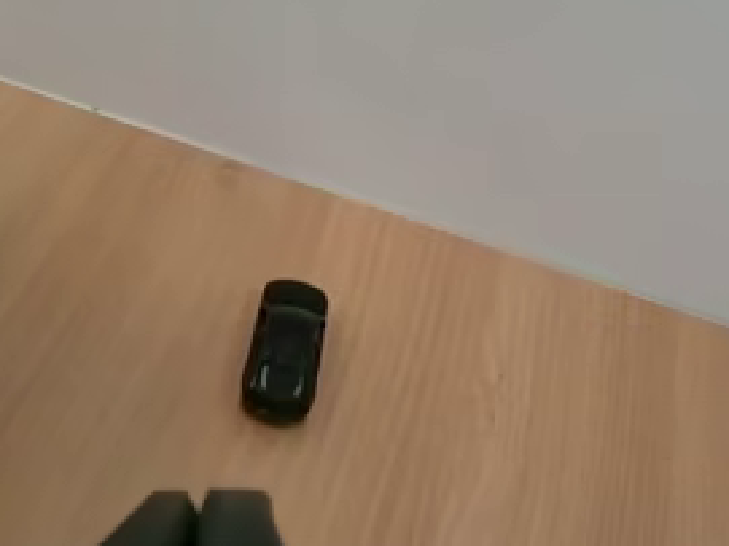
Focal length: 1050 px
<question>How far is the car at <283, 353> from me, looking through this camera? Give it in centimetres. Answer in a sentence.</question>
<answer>In camera coordinates, the car at <283, 353> has a depth of 39.3 centimetres.</answer>
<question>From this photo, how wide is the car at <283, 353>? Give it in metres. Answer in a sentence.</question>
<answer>The car at <283, 353> measures 0.026 metres across.</answer>
